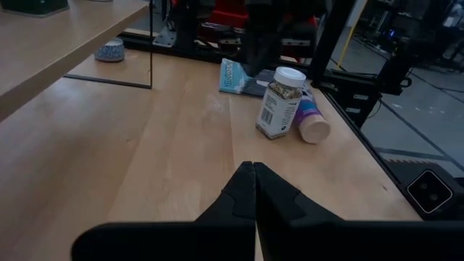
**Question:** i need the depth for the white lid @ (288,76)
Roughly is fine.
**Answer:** 0.33 meters.

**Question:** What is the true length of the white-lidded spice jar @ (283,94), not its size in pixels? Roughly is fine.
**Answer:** 0.11 meters.

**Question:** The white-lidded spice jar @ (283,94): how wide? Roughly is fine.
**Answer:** 0.05 meters.

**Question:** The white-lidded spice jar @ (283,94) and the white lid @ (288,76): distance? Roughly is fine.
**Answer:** 0.03 meters.

